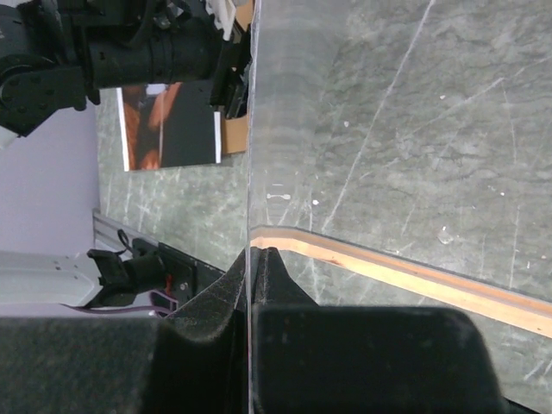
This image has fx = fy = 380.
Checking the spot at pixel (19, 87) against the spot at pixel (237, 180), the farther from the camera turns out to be the spot at pixel (237, 180).
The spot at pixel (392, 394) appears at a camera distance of 3 cm.
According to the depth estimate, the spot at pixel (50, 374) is 3 cm from the camera.
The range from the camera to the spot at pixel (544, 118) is 28 cm.
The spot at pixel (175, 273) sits 64 cm from the camera.
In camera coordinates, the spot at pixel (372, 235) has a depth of 39 cm.
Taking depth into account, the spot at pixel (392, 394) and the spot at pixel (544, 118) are 32 cm apart.
